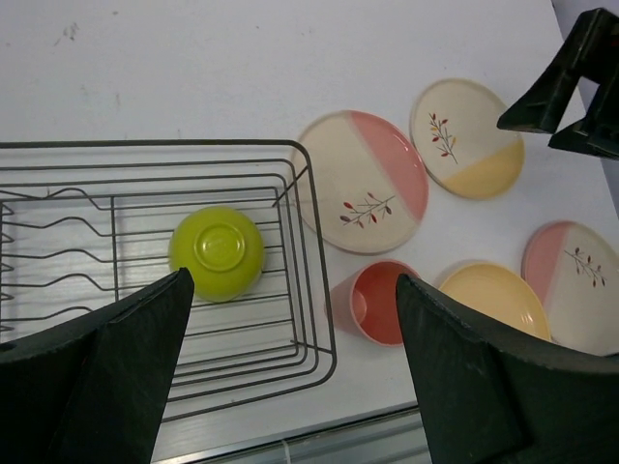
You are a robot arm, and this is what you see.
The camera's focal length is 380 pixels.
Swinging the camera to the right, is the dish rack @ (93,210) lost from view earlier or later than the middle of the current shot?
Answer:
Earlier
If the robot turned its wrist camera as little as possible so that the yellow-green bowl @ (216,242) just slipped out of view, would it turn right or left?
Answer:
Right
